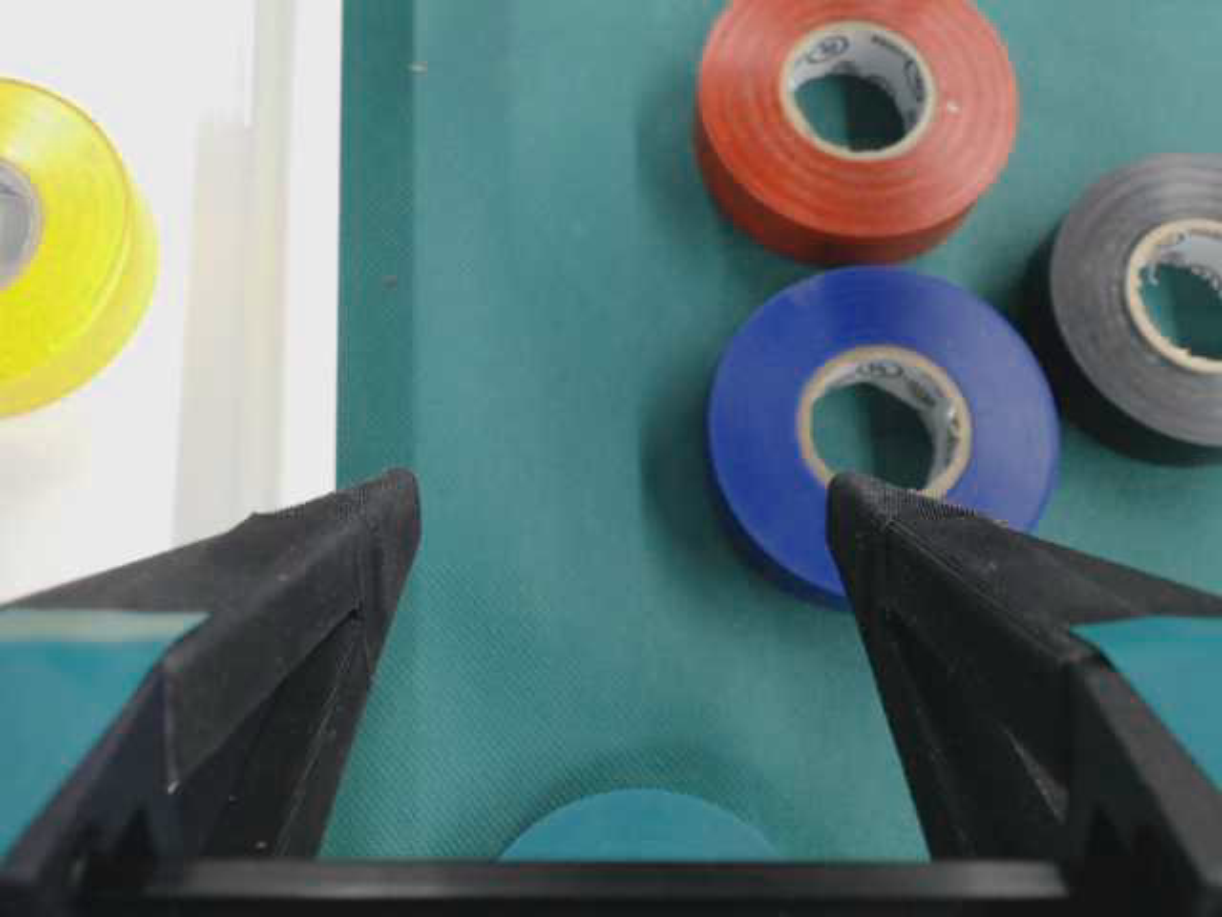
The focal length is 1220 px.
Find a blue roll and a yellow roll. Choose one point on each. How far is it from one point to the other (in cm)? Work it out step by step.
Blue roll: at (905, 333), depth ≈ 26.8 cm
Yellow roll: at (79, 239), depth ≈ 26.2 cm
Difference across the image ≈ 18.1 cm
Depth difference = 26.8 − 26.2 = 0.6 cm
Total distance = √(difference across the image² + depth difference²) = √(18.1² + 0.6²) = 18.1 cm
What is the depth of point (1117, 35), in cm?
31.3
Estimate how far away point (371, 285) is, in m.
0.28
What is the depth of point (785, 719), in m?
0.26
